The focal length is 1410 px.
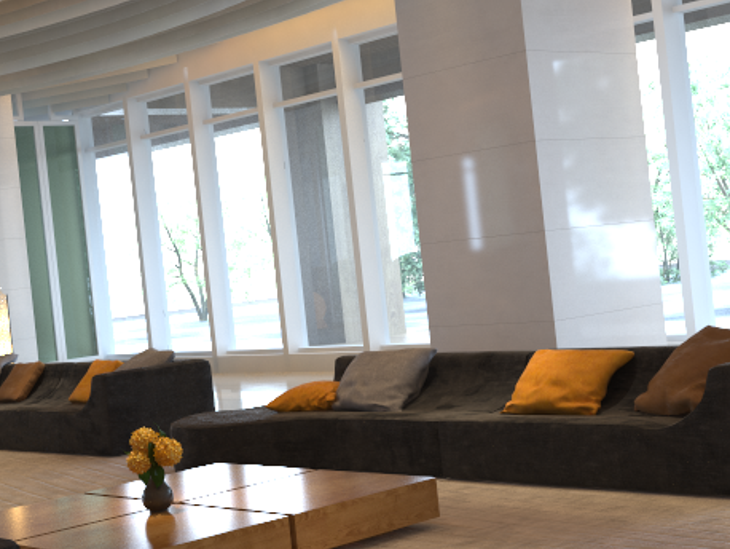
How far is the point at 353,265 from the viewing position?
15296mm

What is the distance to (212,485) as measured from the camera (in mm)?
6539

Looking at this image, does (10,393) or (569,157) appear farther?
(10,393)

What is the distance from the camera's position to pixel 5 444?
1086cm

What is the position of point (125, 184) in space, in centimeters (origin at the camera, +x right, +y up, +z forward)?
(-313, 118, 1853)

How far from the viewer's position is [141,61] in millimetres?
15136

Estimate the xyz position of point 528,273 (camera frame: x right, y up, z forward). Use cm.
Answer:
(114, 1, 986)

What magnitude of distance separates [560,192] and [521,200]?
274 millimetres

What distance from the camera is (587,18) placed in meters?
10.2

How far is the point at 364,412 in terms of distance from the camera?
8.05 metres

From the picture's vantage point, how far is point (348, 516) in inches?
227

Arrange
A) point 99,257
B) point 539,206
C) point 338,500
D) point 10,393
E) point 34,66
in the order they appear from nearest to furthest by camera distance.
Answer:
point 338,500 → point 539,206 → point 10,393 → point 34,66 → point 99,257

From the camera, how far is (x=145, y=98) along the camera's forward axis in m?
17.9

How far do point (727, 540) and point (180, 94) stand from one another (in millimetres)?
13082

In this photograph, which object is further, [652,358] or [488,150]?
[488,150]

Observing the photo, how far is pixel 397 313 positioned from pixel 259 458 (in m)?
6.84

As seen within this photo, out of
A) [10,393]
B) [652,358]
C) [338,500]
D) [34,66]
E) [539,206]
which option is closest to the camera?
[338,500]

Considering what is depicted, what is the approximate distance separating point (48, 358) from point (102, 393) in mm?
8926

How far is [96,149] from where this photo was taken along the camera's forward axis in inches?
741

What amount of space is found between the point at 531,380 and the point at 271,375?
8560 millimetres

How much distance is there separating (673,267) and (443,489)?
572 centimetres

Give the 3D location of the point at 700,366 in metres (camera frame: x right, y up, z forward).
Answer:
(1.58, -0.43, 6.62)

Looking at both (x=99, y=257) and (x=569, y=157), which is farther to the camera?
(x=99, y=257)
